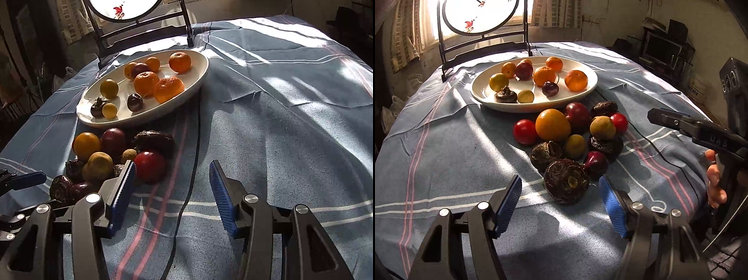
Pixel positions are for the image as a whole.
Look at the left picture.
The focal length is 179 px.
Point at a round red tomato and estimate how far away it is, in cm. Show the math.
Location: (149, 166)
Endpoints: (150, 150), (152, 184)
Apparent size = √((152 − 150)² + (184 − 150)²) = 34 px
Actual size ≈ 3.3 cm
Distance = focal length × actual size ÷ apparent size = 179 × 3.3 ÷ 34 = 17.4 cm
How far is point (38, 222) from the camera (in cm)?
5.1
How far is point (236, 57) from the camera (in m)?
0.36
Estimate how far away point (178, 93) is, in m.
0.24
